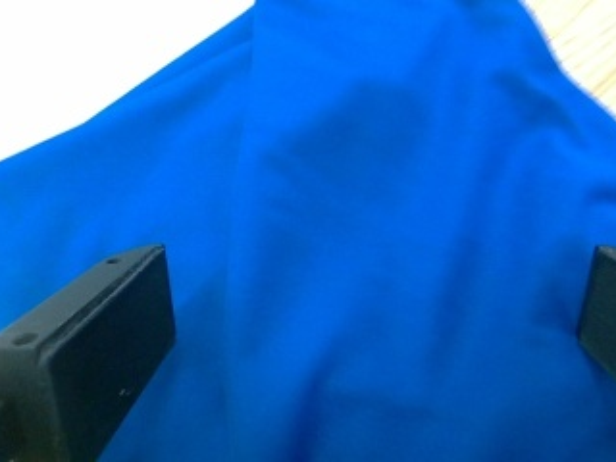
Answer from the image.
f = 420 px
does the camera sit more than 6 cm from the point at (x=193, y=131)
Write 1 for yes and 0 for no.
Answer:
1
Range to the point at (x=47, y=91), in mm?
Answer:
around 146 mm
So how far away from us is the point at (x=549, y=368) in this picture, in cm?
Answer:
around 8.3 cm
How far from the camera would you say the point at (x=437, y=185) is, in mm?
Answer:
around 101 mm
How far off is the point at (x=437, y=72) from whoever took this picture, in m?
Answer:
around 0.113 m
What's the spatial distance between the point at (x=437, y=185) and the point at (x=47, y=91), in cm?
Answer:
around 13.3 cm
